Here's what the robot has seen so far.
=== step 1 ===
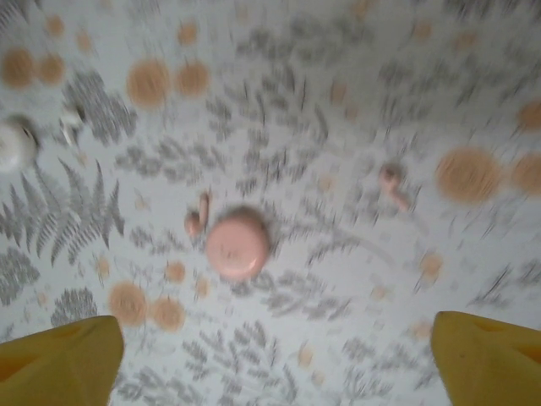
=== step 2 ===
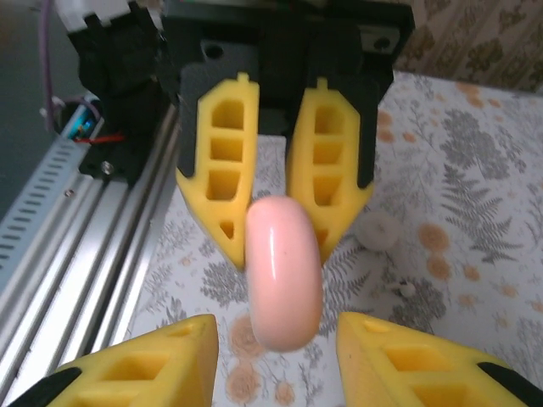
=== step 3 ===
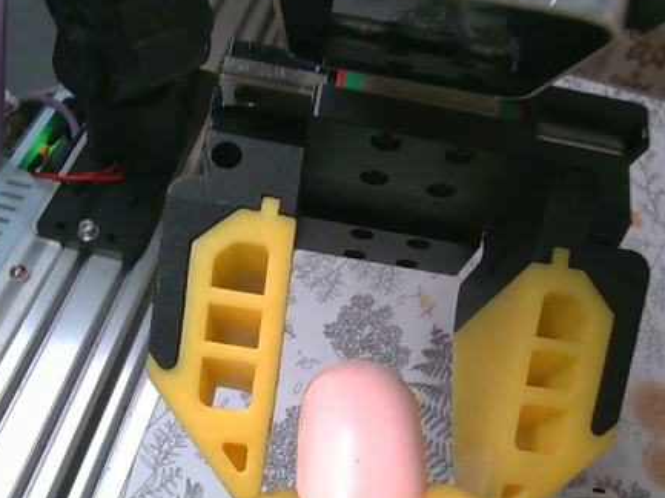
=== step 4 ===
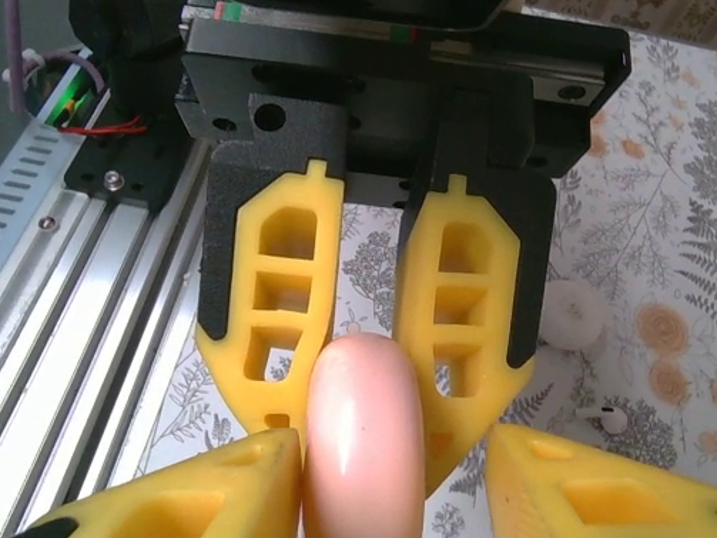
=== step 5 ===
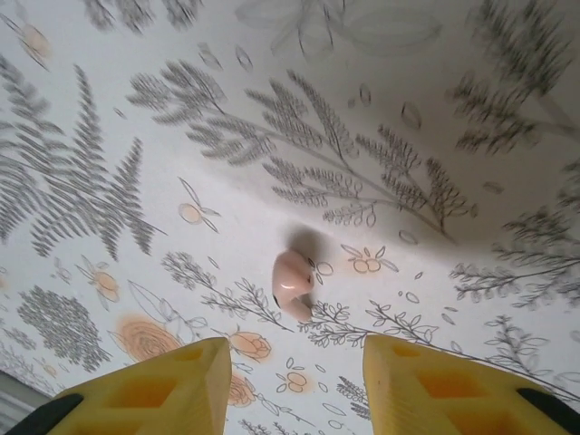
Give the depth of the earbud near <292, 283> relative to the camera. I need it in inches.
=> 4.4
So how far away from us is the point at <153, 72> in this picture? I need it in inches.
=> 4.2
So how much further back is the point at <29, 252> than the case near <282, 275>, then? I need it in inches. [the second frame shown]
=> 9.8
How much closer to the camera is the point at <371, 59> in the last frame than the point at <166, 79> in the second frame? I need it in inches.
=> 2.1
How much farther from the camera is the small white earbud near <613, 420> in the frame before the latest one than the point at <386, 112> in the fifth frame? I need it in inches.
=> 9.9
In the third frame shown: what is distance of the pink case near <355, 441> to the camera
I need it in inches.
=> 3.4
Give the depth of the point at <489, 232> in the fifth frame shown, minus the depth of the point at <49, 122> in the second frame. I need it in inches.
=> -10.9
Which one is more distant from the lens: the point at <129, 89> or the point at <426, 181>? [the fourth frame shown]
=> point at <129, 89>
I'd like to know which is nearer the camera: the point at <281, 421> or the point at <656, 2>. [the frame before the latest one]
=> point at <281, 421>
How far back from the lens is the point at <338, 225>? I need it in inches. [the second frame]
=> 4.4
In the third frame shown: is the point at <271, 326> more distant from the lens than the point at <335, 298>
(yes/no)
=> no
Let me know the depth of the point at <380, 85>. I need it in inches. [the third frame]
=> 5.0
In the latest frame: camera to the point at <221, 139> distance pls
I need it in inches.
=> 4.4
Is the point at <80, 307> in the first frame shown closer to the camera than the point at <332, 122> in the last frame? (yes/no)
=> no
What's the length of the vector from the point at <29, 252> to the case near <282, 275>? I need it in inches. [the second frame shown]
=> 14.0
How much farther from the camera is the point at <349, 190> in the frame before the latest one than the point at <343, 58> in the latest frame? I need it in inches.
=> 2.7
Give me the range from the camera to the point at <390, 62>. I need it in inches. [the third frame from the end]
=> 4.2
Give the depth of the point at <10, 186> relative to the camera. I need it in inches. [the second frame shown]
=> 14.7
